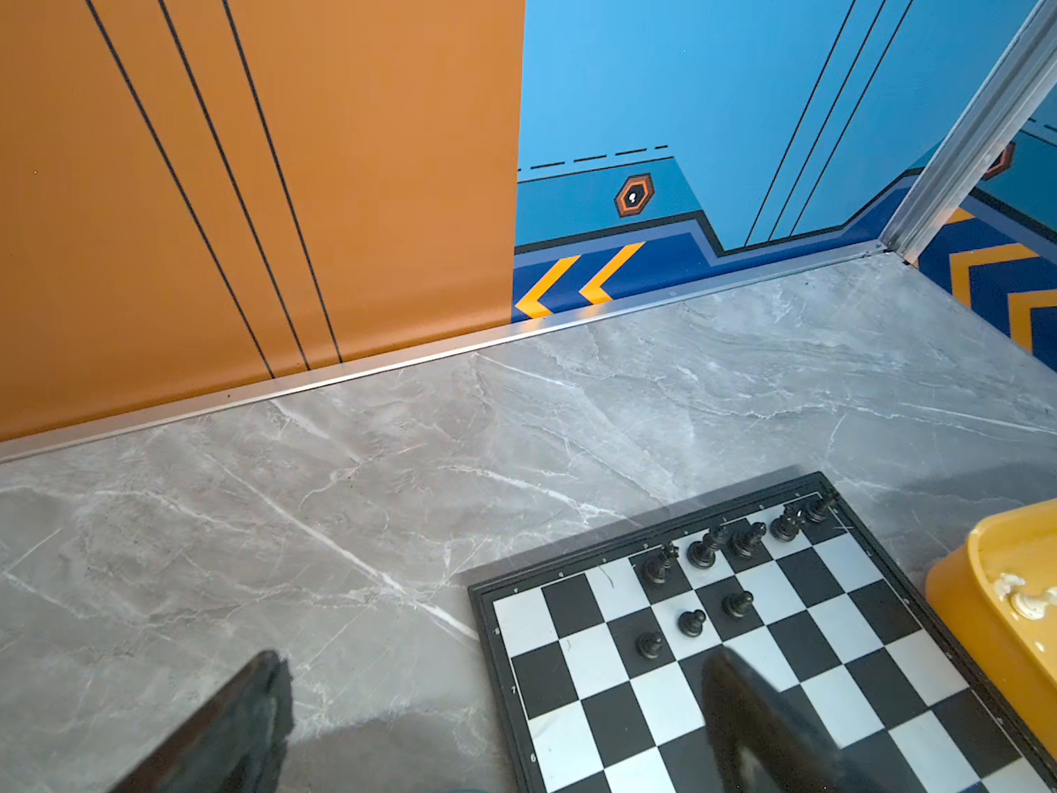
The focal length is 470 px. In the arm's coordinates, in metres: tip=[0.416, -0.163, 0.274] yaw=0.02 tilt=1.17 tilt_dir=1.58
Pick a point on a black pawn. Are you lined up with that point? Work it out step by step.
Black pawn: at (691, 620)
Going straight down, the gripper lands at: (480, 784)
Offset right in the picture ≈ 0.141 m
Offset up in the picture ≈ 0.079 m
Picture right, in the arm's axes = (cos(yaw), sin(yaw)) = (cos(0.02), sin(0.02)) = (1.000, 0.020)
Picture up, in the arm's axes = (-sin(yaw), cos(yaw)) = (-0.020, 1.000)
Move = offset right × picture right + offset up × picture up = 0.141 × (1.000, 0.020) + 0.079 × (-0.020, 1.000) = (0.139, 0.082) m
Target = tip + move = (0.416, -0.163) + (0.139, 0.082) = (0.555, -0.081) m
Distance to move = √(0.139² + 0.082²) = 0.161 m
Lined up (within 0.02 m)? 0.161 ≥ 0.02, so no
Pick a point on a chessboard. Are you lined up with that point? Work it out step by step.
Chessboard: at (765, 575)
Going straight down, the gripper lands at: (480, 784)
Offset right in the picture ≈ 0.211 m
Offset up in the picture ≈ 0.114 m
Picture right, in the arm's axes = (cos(yaw), sin(yaw)) = (cos(0.02), sin(0.02)) = (1.000, 0.020)
Picture up, in the arm's axes = (-sin(yaw), cos(yaw)) = (-0.020, 1.000)
Move = offset right × picture right + offset up × picture up = 0.211 × (1.000, 0.020) + 0.114 × (-0.020, 1.000) = (0.209, 0.118) m
Target = tip + move = (0.416, -0.163) + (0.209, 0.118) = (0.625, -0.045) m
Distance to move = √(0.209² + 0.118²) = 0.240 m
Lined up (within 0.02 m)? 0.240 ≥ 0.02, so no
